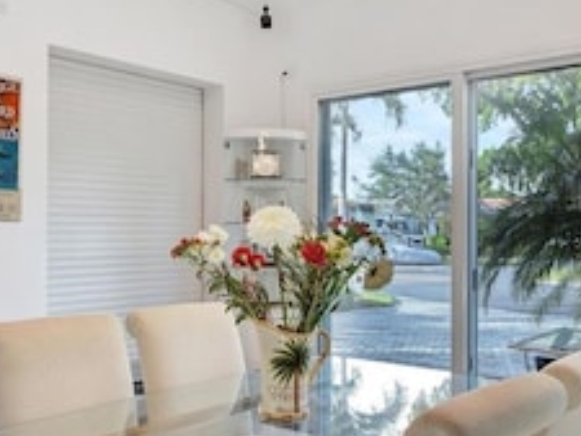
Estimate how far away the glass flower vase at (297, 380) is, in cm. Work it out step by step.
Edges: (292, 331), (292, 423)
Real size ≈ 29.2 cm
Apparent size = 423 − 331 = 92 px
Focal length ≈ 700 px
Depth = focal length × real size / apparent size = 700 × 29.2 / 92 = 222.2 cm
